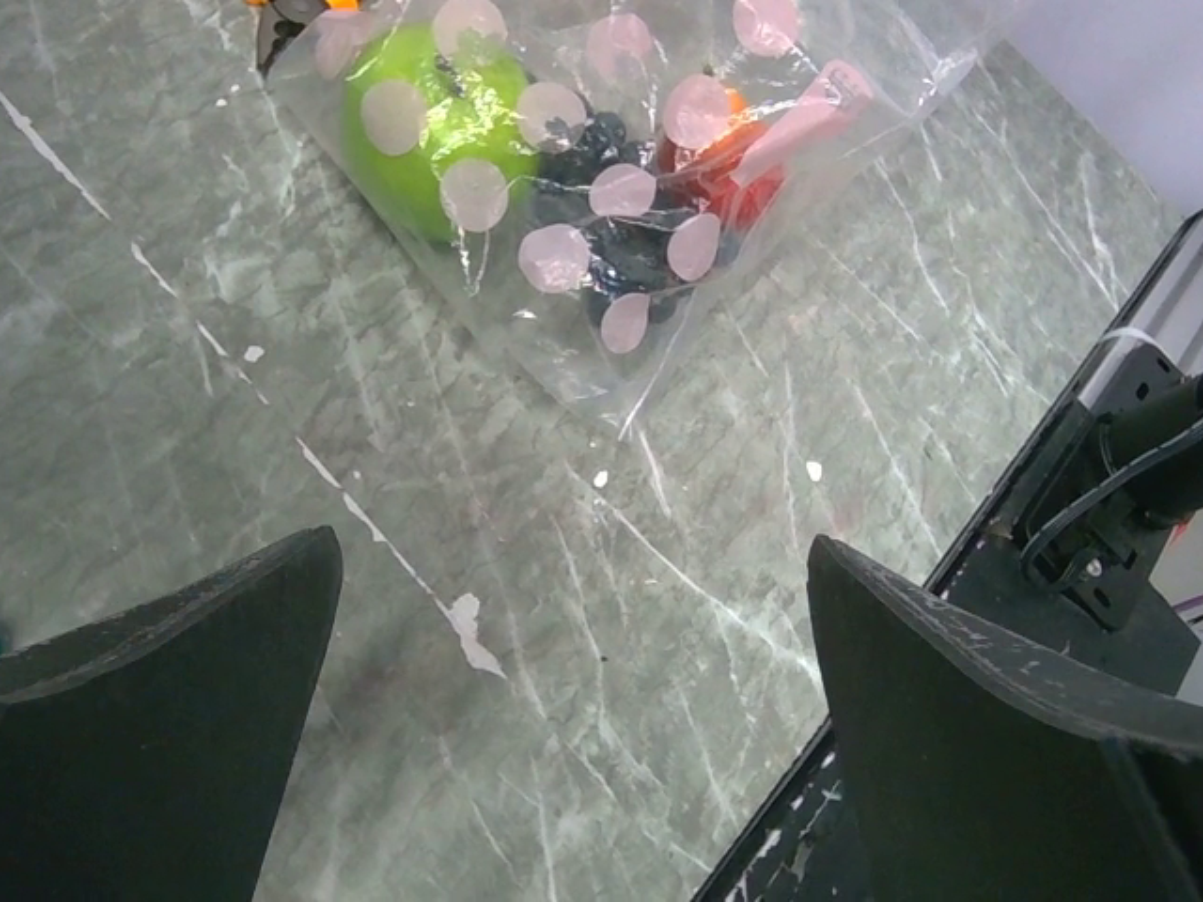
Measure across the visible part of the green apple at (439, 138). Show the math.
Physical size ≈ 6.6 cm
Edge pixels: (439, 53), (439, 239)
Apparent size = 239 − 53 = 186 px
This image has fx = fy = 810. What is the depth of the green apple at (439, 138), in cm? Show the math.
Distance = focal length × physical size ÷ apparent size = 810 × 6.6 ÷ 186 = 28.7 cm
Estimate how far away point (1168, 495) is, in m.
0.404
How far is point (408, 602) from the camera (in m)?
0.289
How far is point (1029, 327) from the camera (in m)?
0.475
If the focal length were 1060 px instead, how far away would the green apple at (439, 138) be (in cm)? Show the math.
Distance = focal length × physical size ÷ apparent size = 1060 × 6.6 ÷ 186 = 37.6 cm
